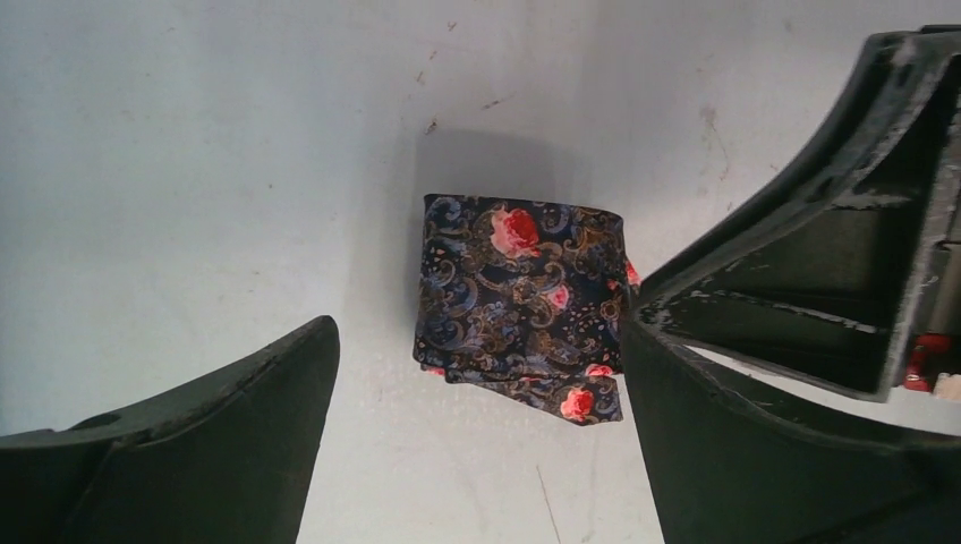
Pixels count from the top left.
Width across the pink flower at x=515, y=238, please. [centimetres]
To fit around the pink flower at x=515, y=238, the fingers should spread 1.7 centimeters.

